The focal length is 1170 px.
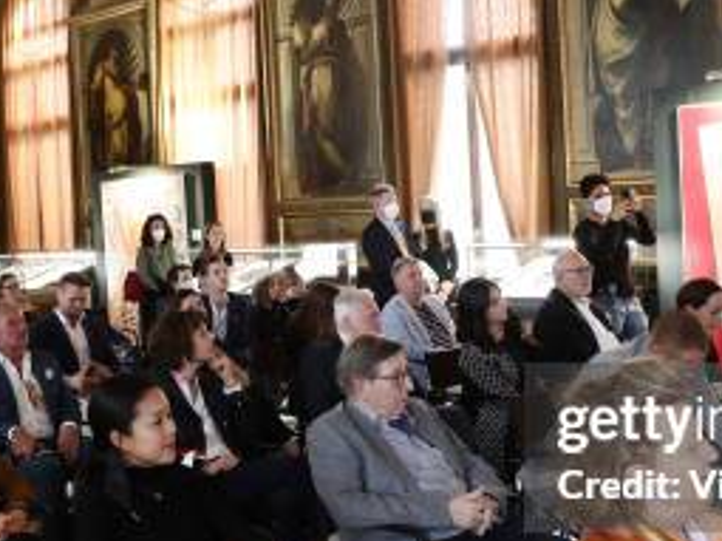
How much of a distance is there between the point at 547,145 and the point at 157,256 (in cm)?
408

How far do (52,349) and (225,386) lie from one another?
5.48ft

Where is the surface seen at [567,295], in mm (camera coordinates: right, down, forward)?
(1014, 124, 5727)

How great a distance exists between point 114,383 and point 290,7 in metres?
11.0

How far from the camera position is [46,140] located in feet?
57.8

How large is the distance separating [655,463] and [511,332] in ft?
11.3

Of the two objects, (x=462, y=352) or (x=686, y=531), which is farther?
(x=462, y=352)

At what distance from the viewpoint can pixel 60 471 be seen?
5.15 m

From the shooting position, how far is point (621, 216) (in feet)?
29.0

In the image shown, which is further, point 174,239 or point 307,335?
point 174,239

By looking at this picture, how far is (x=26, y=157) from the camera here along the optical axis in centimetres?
1803

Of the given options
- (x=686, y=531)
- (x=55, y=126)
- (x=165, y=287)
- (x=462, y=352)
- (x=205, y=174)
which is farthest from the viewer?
(x=55, y=126)

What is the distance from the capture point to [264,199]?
46.8 feet

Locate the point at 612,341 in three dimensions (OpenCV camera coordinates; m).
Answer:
(1.26, 0.35, 5.85)

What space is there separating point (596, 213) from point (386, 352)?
17.6 ft

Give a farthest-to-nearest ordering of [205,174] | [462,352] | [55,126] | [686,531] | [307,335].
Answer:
[55,126]
[205,174]
[307,335]
[462,352]
[686,531]

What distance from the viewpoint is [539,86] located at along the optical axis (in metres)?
11.5

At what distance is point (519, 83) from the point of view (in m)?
11.7

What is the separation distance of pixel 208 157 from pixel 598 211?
7546mm

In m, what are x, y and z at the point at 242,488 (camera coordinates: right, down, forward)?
(-0.50, 0.91, 4.91)

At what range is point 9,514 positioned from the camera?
3.83 meters

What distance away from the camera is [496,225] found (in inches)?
478
